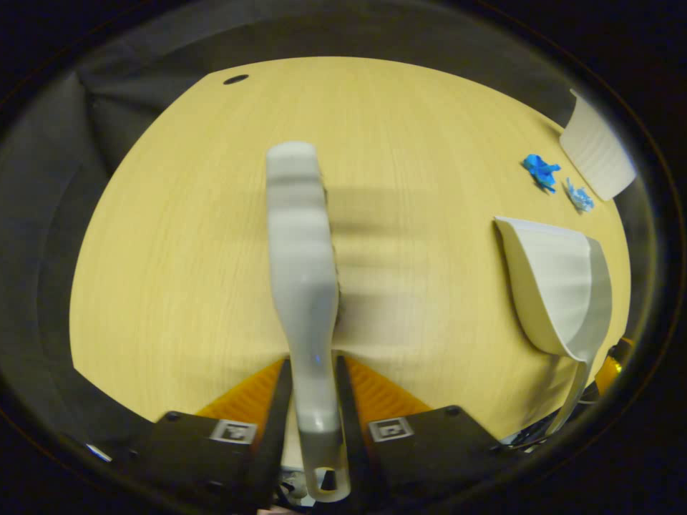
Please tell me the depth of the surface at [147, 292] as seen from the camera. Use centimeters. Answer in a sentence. From where the picture was taken, the surface at [147, 292] is about 16.0 cm away.
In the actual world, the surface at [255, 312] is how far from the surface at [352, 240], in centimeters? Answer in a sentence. The surface at [255, 312] and the surface at [352, 240] sit about 10.5 cm from each other.
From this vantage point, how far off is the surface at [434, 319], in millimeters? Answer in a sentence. From the viewpoint of this photo, the surface at [434, 319] is 176 mm away.
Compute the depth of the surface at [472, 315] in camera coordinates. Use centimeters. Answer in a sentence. The camera is separated from the surface at [472, 315] by 17.9 cm.
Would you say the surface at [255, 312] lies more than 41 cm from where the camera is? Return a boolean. false
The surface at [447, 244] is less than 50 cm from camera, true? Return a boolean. true
